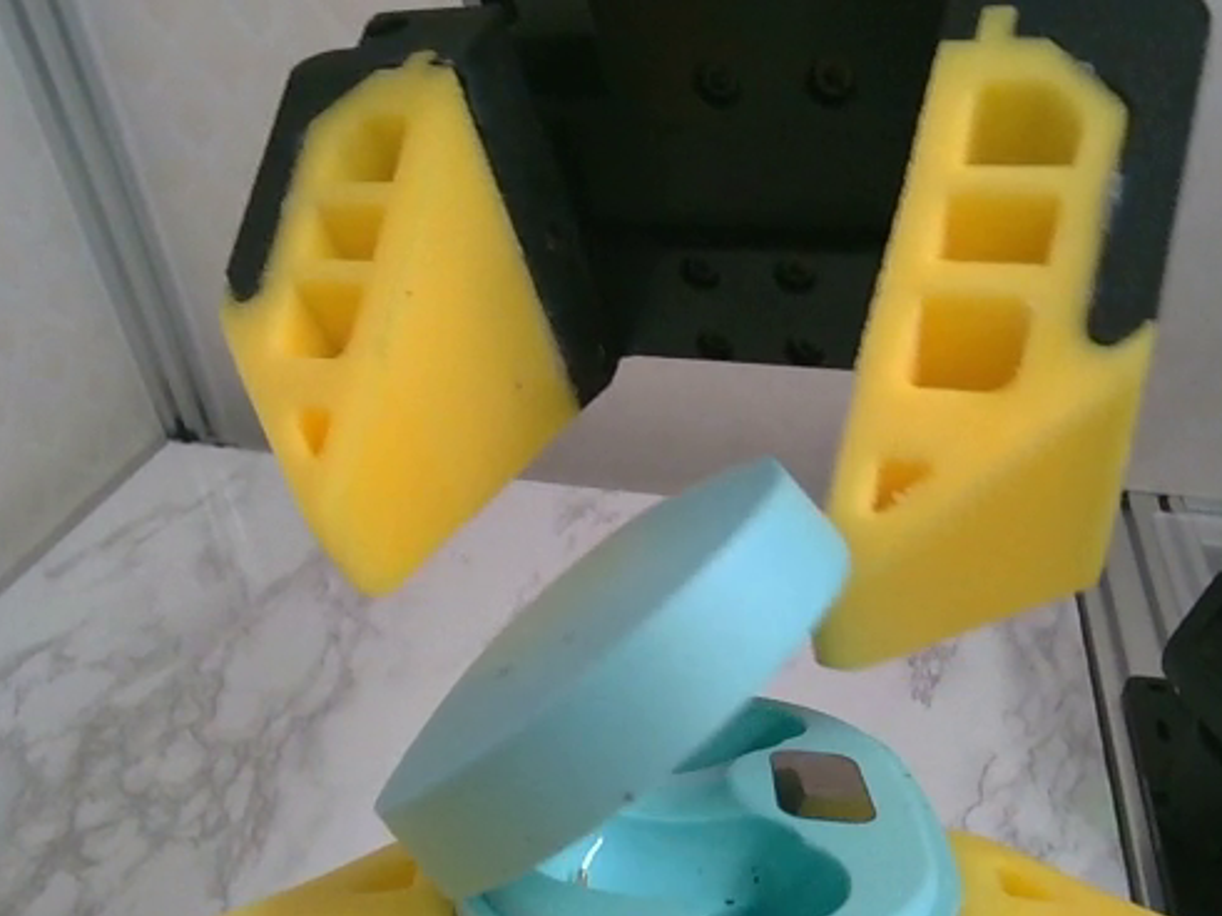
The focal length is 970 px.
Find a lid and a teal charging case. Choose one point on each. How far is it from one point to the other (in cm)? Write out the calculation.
Lid: pixel (638, 653), depth ≈ 5.5 cm
Teal charging case: pixel (698, 877), depth ≈ 7.5 cm
Gap in the image plane ≈ 1.9 cm
Depth gap = 7.5 - 5.5 = 2.0 cm
Total distance = √(gap in the image plane² + depth gap²) = √(1.9² + 2.0²) = 2.8 cm
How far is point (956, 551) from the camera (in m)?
0.09
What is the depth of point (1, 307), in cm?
64.8
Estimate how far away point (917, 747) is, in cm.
54.5
